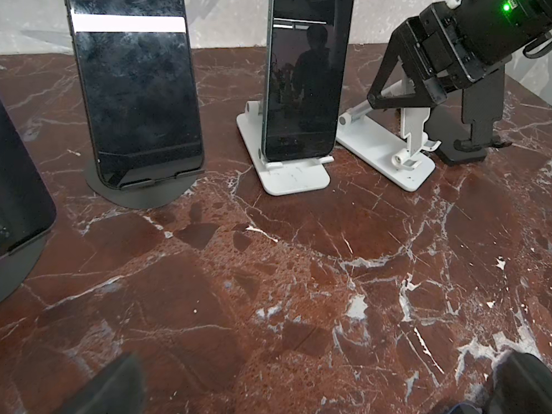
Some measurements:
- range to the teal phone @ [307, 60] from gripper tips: 24 centimeters
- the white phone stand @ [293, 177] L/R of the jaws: Left
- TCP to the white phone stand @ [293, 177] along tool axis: 24 centimeters
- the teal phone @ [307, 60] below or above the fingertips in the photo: Above
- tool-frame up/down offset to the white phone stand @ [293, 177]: 8 centimeters down
